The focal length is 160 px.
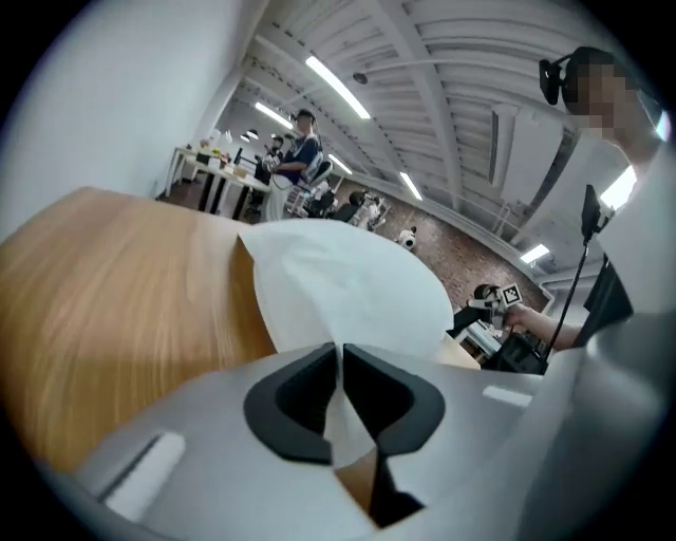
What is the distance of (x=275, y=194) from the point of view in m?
1.64

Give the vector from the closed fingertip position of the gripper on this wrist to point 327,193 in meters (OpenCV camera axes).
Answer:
(-0.219, -1.999, 3.779)

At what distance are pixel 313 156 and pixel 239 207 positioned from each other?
1.00m

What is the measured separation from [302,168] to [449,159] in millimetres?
2418

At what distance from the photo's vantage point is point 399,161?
3.59 metres

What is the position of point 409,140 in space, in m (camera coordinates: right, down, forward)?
(1.508, -2.671, 2.594)

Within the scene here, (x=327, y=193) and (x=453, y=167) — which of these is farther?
(x=327, y=193)

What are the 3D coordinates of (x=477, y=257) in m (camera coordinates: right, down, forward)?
(3.900, -0.329, 3.546)

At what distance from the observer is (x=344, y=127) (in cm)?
343.1

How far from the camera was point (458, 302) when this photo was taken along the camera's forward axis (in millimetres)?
3662

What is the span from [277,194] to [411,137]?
2.93 meters

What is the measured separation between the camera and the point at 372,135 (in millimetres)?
2855

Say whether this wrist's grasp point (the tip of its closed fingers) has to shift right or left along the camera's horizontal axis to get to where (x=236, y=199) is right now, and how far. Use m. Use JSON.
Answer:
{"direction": "left", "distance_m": 2.139}

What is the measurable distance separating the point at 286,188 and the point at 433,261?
431.7 centimetres

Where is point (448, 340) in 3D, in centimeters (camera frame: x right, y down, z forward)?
(45.8, 29.3, 54.2)

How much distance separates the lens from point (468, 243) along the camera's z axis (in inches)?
146.88

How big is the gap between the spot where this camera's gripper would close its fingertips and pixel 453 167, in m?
3.55

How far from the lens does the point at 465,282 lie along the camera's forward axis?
3.66 metres

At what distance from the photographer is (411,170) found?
3.85 m

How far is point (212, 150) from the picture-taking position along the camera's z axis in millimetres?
1862

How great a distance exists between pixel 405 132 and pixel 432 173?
1.40 metres

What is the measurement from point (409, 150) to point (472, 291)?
12.787ft
